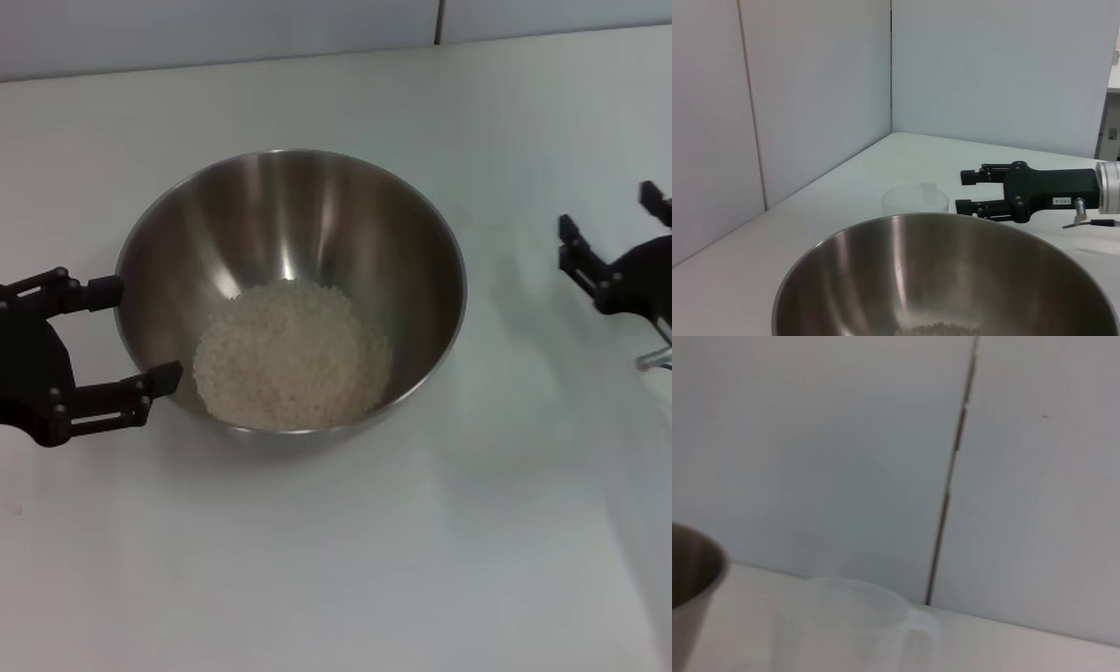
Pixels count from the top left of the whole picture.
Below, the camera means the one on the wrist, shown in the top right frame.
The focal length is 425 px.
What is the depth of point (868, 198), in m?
0.61
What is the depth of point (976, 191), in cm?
62.8
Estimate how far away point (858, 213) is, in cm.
57.1
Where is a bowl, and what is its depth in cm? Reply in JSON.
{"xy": [945, 281], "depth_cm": 38.6}
